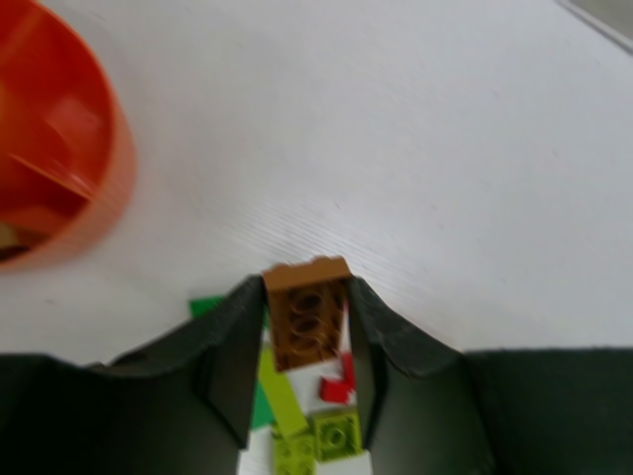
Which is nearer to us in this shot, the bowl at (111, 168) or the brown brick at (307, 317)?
the brown brick
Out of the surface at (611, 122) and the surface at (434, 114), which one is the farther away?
the surface at (611, 122)
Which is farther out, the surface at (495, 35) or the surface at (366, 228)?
the surface at (495, 35)
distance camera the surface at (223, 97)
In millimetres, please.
~315 millimetres
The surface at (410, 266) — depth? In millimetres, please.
~348 millimetres
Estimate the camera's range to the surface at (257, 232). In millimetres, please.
~313 millimetres
